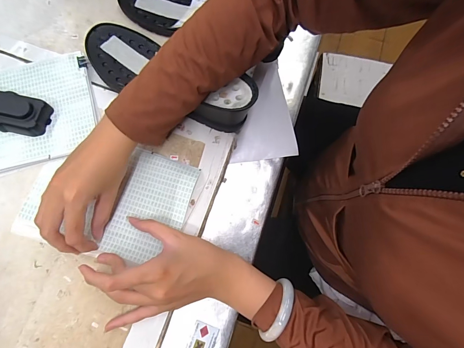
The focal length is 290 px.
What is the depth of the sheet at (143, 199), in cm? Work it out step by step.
Edge pixels: (173, 160), (128, 263)
True span: about 14.3 cm
Apparent span = sqrt((173 - 128)^2 + (263 - 160)^2) = 112 px
Depth = focal length * true span / apparent span = 290 * 14.3 / 112 = 37.0 cm
